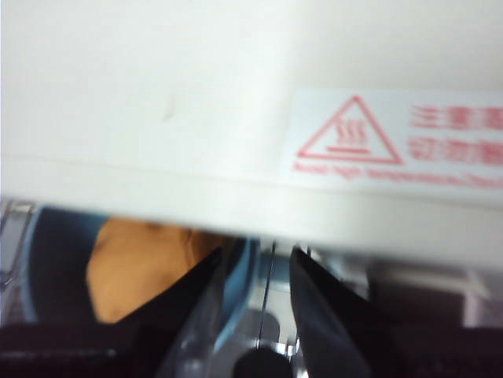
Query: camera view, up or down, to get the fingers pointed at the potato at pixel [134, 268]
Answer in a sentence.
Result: Move down in the image.
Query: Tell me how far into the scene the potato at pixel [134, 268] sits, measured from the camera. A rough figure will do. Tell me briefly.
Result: Close to 6 in.
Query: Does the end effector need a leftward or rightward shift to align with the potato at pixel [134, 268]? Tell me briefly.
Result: From what I can see, left.
